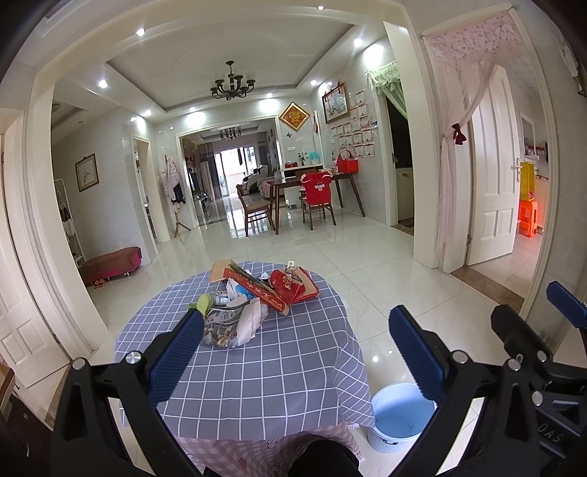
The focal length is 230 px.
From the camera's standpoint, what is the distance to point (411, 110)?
4.584ft

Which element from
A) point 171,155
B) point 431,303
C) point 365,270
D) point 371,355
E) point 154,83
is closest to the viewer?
point 371,355

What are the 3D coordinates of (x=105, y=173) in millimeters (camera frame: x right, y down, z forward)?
(-2667, -986, 2240)

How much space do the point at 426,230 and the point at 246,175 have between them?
4158 mm

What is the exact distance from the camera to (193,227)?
13.500 ft

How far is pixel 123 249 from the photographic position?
2.491 m

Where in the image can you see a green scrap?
(204, 303)

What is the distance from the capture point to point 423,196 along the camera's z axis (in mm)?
1575

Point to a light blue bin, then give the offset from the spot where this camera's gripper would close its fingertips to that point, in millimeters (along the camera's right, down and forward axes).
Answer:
[399,416], offset (409, 637, 479)

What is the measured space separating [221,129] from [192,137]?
2.291 feet

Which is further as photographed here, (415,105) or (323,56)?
(323,56)

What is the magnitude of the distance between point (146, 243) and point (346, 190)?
323.0 cm

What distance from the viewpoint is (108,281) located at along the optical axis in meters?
2.367

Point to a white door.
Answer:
[495,184]

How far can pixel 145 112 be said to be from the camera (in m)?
2.830

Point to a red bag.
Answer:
(294, 284)

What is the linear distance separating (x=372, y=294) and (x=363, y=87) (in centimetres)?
260.5

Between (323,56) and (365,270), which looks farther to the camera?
(323,56)

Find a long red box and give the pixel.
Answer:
[255, 288]

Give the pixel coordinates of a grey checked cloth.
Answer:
(264, 370)

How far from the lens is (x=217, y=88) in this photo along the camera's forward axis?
8.012ft

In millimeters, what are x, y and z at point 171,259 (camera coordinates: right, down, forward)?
(-1708, 234, 2793)

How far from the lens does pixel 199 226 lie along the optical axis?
4220mm
